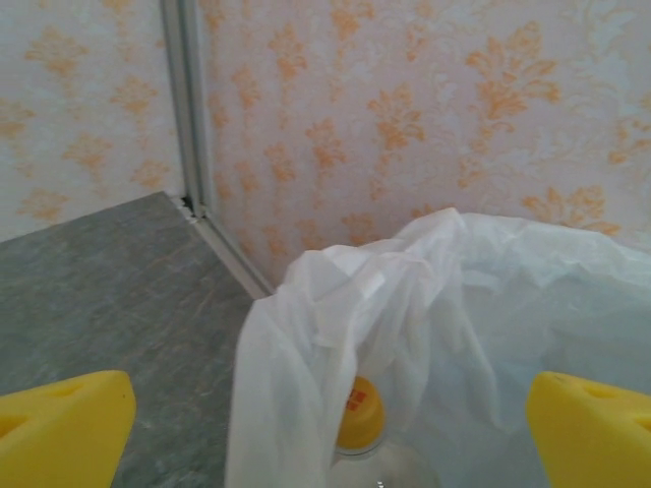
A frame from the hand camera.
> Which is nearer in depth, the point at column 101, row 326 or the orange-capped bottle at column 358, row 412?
The orange-capped bottle at column 358, row 412 is closer.
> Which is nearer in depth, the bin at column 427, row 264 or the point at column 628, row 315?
The bin at column 427, row 264 is closer.
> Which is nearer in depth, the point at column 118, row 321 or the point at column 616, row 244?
The point at column 616, row 244 is closer.
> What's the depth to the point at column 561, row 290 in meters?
It's 0.214 m away.
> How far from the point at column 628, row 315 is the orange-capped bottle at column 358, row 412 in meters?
Looks like 0.161 m.
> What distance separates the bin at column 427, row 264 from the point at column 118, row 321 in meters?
It's about 0.411 m.
